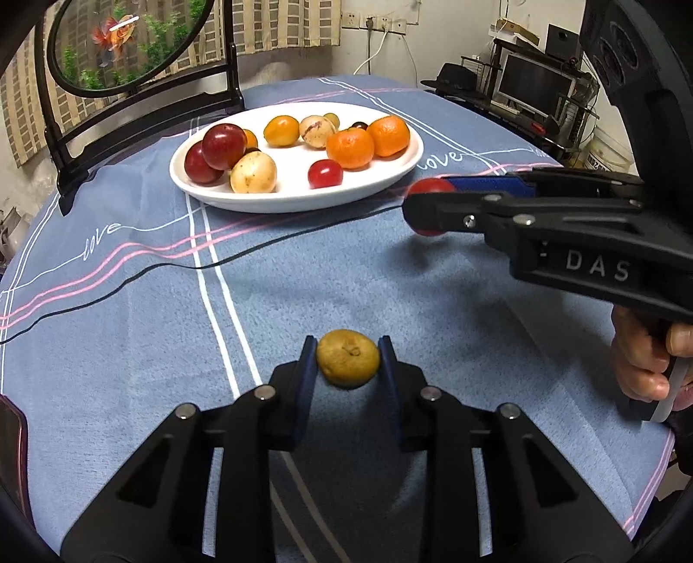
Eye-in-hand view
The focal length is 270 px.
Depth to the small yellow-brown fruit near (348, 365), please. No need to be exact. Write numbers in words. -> one hundred eight millimetres
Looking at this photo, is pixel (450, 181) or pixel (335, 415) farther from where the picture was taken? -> pixel (450, 181)
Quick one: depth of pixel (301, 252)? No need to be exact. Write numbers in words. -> one hundred seventy-two millimetres
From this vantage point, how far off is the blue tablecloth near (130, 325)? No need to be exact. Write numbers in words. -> one hundred twenty-nine millimetres
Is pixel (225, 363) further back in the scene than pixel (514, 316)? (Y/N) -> N
